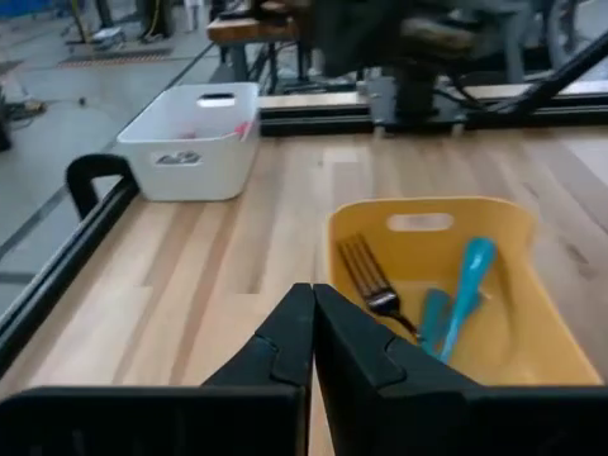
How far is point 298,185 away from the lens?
502 mm

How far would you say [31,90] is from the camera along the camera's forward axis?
3983 mm

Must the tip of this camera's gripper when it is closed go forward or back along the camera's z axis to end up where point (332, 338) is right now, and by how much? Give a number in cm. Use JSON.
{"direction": "back", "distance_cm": 2.9}

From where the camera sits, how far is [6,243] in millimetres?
1944

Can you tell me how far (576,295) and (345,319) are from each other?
1.084 ft

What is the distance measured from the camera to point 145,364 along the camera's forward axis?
0.299 meters

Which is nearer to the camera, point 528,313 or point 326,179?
point 528,313

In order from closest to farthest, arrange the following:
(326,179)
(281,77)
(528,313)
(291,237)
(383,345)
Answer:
(383,345) → (528,313) → (291,237) → (326,179) → (281,77)

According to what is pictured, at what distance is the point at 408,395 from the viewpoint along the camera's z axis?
5.2 centimetres

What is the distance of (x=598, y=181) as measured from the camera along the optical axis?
0.471 metres

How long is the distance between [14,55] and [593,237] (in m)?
6.059

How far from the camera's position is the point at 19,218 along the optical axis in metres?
2.126

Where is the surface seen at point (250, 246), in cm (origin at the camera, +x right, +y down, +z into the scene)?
(-5.4, 1.8, 40.9)

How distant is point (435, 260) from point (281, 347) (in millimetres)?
302

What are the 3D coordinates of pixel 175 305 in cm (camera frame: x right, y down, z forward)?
(-11.1, 6.7, 34.7)

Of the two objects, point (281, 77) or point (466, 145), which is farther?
point (281, 77)

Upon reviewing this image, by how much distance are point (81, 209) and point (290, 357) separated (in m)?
0.543

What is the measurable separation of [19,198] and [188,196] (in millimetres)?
2410

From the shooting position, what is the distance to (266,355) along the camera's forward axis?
0.065 metres

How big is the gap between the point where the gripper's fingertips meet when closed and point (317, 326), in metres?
0.025

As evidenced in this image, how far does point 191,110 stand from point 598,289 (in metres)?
0.520

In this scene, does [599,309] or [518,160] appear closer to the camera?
[599,309]

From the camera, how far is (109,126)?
314.2 cm

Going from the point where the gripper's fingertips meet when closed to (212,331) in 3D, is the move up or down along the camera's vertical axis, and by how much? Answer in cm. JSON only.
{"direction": "down", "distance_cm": 6.3}

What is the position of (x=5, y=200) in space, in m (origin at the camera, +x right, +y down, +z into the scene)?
(-1.759, -0.161, 2.291)

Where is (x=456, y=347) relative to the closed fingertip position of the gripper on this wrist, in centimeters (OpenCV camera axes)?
(10.5, 6.5, 18.7)

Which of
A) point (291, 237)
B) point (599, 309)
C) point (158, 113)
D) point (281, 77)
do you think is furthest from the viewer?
point (281, 77)
